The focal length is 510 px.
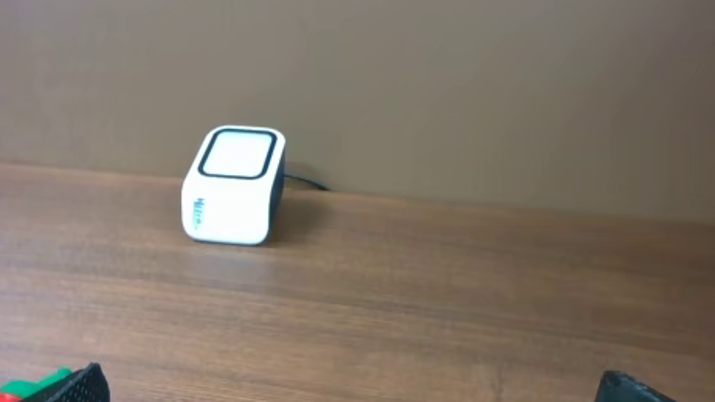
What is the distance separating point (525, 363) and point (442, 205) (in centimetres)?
27.1

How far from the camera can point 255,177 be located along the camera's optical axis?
0.507 metres

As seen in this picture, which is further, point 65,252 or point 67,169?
point 67,169

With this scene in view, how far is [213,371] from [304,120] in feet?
1.124

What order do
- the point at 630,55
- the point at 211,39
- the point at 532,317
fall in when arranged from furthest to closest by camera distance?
the point at 211,39 → the point at 630,55 → the point at 532,317

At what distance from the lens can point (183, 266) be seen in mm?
469

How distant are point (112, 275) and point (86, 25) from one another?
0.326m

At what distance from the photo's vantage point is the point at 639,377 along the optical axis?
1.194 feet

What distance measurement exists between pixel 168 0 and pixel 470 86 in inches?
14.03

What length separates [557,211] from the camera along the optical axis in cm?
61.8

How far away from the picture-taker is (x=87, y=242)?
0.499 meters

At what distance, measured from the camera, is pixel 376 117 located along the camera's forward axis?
23.62 inches

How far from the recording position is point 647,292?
46.7 cm

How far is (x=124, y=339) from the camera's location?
374 millimetres

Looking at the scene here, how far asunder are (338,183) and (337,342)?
0.947 ft

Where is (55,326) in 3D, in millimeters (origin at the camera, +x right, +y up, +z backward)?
(-234, -97, -383)

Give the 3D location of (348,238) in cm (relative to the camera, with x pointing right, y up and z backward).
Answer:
(-1.0, -3.9, -53.2)

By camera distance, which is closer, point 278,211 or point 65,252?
point 65,252

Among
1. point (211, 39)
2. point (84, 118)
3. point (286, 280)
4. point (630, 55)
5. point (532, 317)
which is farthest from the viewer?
point (84, 118)

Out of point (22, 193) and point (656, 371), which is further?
point (22, 193)

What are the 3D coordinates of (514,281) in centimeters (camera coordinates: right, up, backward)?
(14.7, -7.6, -47.2)

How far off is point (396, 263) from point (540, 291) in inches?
5.33

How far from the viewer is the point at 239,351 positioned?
0.368 meters
